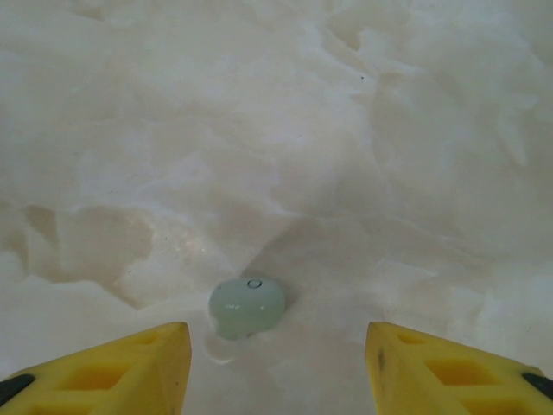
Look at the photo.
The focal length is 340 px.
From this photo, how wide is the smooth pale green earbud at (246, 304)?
~21 mm
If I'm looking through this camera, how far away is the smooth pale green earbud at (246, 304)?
~94 mm
